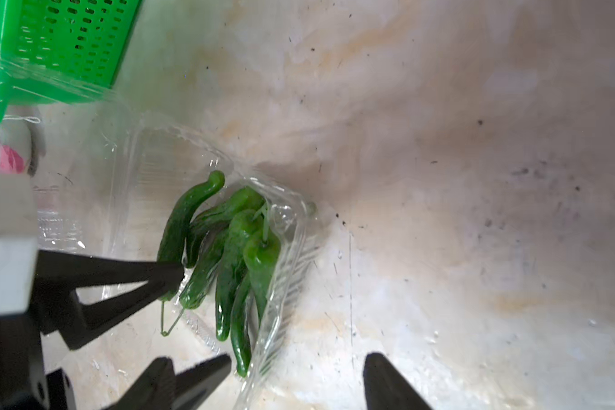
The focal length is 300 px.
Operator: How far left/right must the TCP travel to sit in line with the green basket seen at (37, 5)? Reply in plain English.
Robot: 157 mm to the left, roughly.
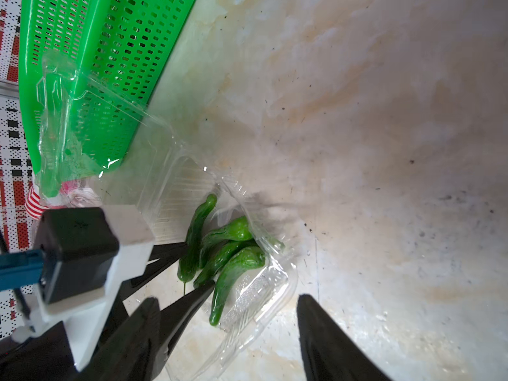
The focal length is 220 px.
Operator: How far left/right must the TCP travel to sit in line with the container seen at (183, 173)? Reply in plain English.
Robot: 51 mm to the left, roughly.
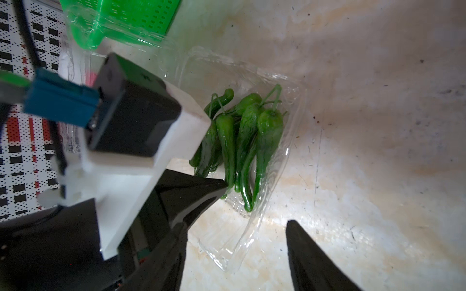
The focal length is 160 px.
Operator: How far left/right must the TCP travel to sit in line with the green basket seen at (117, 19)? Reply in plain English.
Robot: 147 mm to the left, roughly.
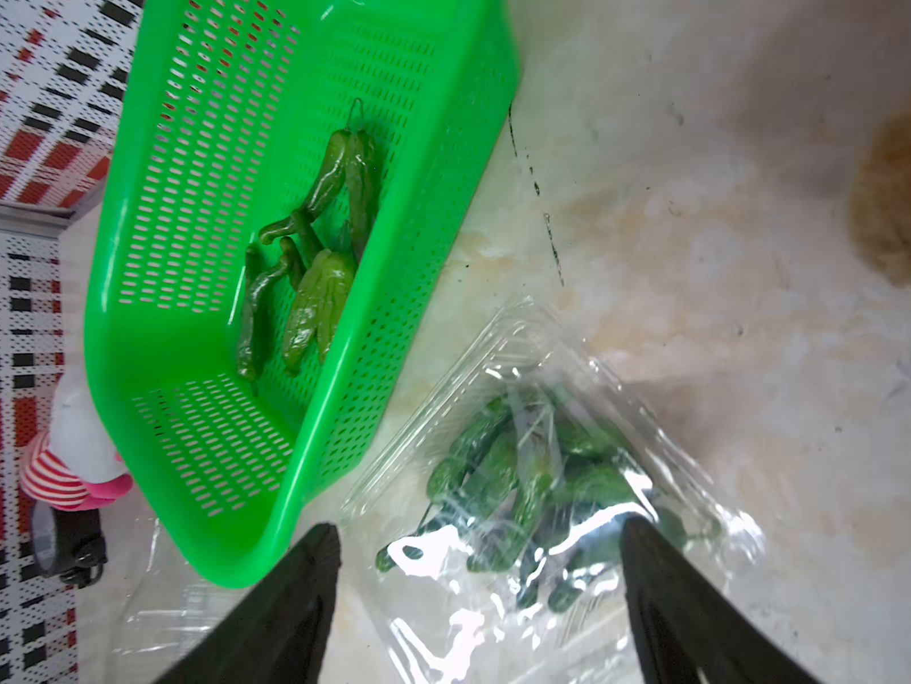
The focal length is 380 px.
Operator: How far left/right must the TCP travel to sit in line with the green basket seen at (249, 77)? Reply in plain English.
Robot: 178 mm to the left, roughly.
